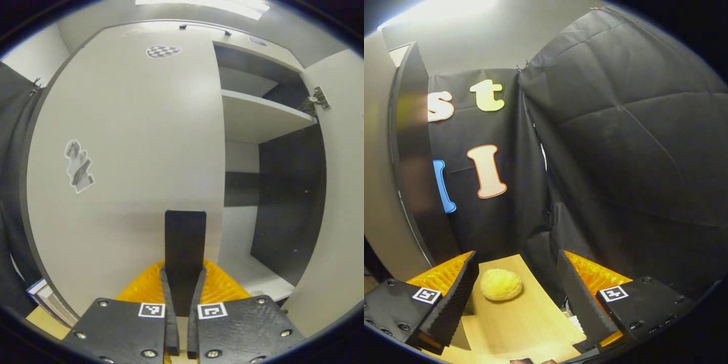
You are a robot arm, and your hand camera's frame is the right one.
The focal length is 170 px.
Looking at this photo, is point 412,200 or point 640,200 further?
point 640,200

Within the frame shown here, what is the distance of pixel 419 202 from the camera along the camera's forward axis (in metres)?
0.30

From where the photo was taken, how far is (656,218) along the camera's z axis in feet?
1.39

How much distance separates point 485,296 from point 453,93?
1149 millimetres

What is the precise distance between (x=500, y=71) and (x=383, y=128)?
100.2 cm

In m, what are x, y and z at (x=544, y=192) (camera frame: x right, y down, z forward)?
(-0.009, 0.066, 0.924)

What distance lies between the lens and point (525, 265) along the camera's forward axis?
2.342 feet

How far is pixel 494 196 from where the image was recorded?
83.8 centimetres

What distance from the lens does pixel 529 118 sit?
90.9 cm

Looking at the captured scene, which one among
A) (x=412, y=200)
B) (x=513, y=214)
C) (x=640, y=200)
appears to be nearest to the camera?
(x=412, y=200)

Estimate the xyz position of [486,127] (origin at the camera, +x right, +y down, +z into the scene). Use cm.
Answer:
(-31.6, -34.5, 81.0)

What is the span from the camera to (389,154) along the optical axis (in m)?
0.20

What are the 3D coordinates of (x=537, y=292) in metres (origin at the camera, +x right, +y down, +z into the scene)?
(-0.012, 0.498, 0.520)

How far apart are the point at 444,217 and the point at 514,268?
44.7cm

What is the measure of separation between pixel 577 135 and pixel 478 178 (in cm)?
53.2

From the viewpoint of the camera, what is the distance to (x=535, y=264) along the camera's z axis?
3.038ft

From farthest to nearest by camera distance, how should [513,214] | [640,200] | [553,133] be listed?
[513,214], [553,133], [640,200]

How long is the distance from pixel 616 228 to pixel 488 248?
2.240ft

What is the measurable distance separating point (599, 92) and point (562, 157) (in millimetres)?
397

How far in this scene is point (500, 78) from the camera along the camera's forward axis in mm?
853

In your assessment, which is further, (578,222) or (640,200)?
(578,222)

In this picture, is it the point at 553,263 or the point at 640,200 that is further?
the point at 553,263

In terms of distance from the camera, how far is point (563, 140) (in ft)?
2.39
